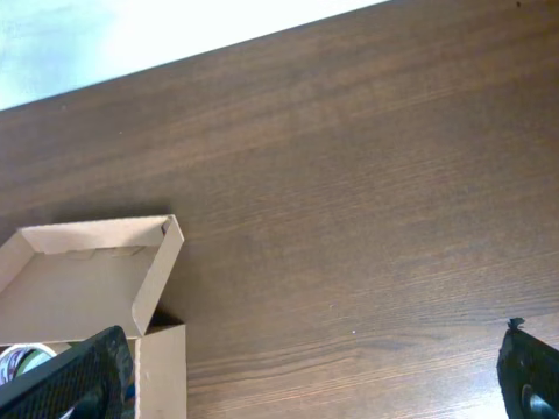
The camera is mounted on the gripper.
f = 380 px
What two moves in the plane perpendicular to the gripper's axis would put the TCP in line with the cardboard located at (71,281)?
Move 275 millimeters to the left and 178 millimeters down.
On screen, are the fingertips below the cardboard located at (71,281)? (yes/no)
Yes.
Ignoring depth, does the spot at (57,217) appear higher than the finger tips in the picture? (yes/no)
Yes.
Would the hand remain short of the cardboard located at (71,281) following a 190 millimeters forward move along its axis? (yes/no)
Yes
